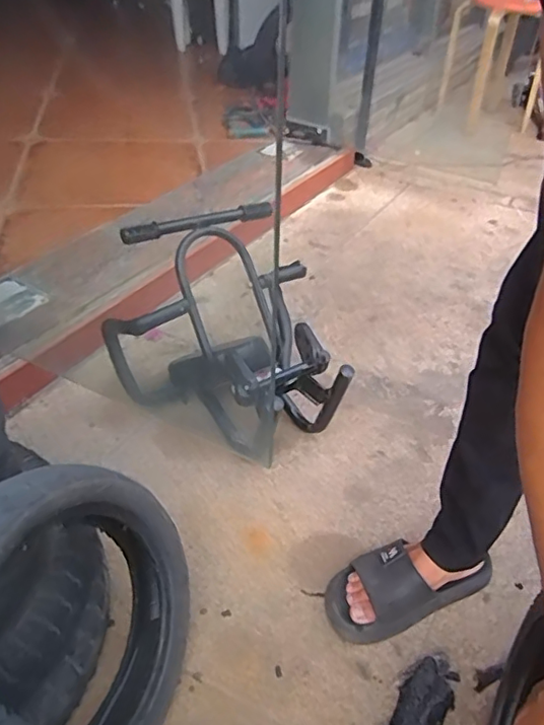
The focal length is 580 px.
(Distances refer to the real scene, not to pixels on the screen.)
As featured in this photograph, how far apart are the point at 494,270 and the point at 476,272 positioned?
2.23 inches

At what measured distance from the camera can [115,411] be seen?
1.097m

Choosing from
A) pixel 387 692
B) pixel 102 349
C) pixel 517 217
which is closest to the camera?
pixel 387 692

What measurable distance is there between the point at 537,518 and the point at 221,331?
1.068 meters

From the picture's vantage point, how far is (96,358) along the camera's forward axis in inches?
45.98

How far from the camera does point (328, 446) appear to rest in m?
1.010

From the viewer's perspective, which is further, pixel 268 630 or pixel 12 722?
pixel 268 630

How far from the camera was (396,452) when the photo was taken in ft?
3.284

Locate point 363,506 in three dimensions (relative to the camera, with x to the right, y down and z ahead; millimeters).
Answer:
(151, 238, 908)

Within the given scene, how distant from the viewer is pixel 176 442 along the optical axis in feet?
3.365

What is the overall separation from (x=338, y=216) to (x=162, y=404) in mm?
942

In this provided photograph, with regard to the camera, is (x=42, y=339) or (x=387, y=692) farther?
(x=42, y=339)

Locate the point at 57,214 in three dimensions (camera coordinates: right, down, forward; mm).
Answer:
(-496, -334, 1458)

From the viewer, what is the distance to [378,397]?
3.665 ft

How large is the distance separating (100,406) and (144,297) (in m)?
0.282

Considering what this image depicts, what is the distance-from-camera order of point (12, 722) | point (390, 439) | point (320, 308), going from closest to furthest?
point (12, 722)
point (390, 439)
point (320, 308)

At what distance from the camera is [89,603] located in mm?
688

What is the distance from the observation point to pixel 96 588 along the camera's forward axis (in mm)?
714

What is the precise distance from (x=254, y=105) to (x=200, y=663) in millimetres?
1918

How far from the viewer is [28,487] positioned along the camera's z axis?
52.6cm

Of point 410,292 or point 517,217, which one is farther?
point 517,217

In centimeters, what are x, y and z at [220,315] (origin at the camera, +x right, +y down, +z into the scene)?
(-11.1, -9.6, 133.9)

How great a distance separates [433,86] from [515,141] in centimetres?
52.8
